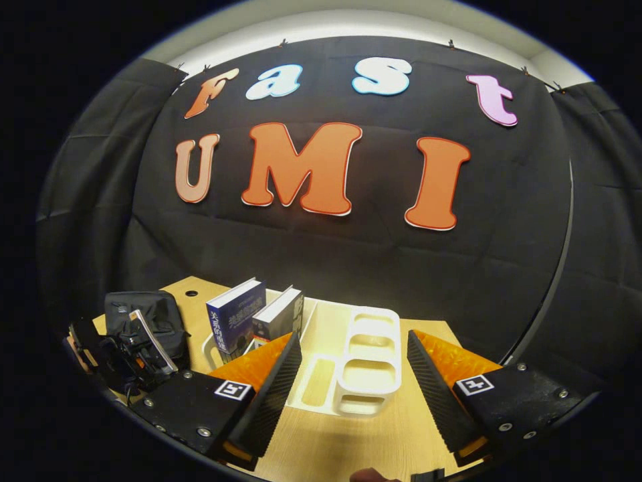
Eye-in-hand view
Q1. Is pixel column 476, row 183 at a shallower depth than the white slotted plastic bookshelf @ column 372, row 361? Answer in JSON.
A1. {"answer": false}

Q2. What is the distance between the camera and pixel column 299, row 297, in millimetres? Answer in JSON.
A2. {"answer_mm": 412}

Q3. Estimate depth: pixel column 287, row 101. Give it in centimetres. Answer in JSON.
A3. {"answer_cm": 57.6}

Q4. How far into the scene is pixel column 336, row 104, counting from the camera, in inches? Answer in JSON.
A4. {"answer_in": 21.3}

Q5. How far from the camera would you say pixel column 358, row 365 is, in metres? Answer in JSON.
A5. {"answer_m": 0.287}

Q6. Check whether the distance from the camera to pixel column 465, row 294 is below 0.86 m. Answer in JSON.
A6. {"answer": true}

